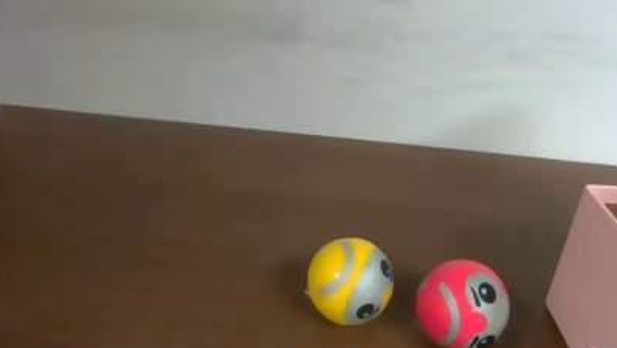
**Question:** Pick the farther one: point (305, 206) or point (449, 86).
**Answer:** It would be point (449, 86).

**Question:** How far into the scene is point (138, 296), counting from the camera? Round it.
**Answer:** 37cm from the camera.

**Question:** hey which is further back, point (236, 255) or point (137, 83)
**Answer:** Probably point (137, 83).

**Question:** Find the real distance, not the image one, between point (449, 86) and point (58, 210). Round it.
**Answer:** roughly 44cm

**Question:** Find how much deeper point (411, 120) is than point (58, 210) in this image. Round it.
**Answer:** That's about 14cm.

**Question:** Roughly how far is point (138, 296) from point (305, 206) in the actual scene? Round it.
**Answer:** Estimated: 18cm.

